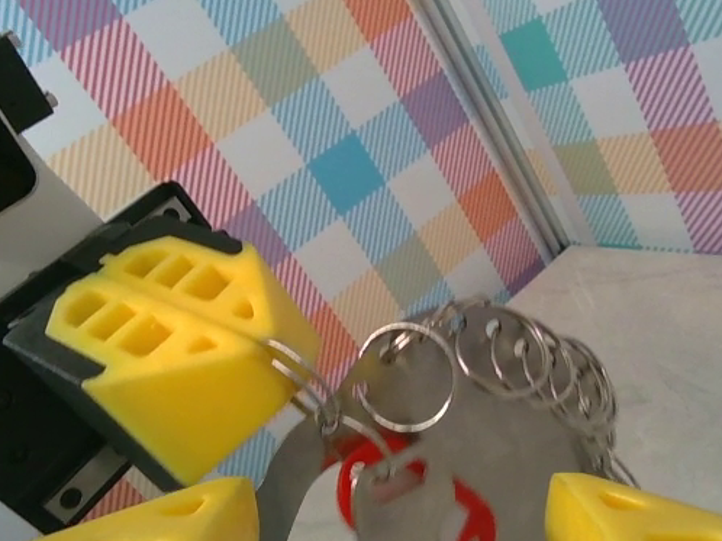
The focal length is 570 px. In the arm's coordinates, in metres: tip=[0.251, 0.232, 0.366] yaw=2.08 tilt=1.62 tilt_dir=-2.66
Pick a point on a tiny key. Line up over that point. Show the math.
Tiny key: at (406, 517)
Where the gripper would land: below the image
Error right in the image ≈ -0.012 m
Error up in the image ≈ 0.022 m
Image right, in the arm's axes = (cos(yaw), sin(yaw)) = (cos(2.08), sin(2.08)) = (-0.487, 0.873)
Image up, in the arm's axes = (-sin(yaw), cos(yaw)) = (-0.873, -0.487)
Move = error right × image right + error up × image up = -0.012 × (-0.487, 0.873) + 0.022 × (-0.873, -0.487) = (-0.013, -0.021) m
New position = tip + move = (0.251, 0.232) + (-0.013, -0.021) = (0.238, 0.211) m
Distance to move = √((-0.013)² + (-0.021)²) = 0.025 m
Lined up to begin with (within 0.02 m)? 0.025 ≥ 0.02, so no
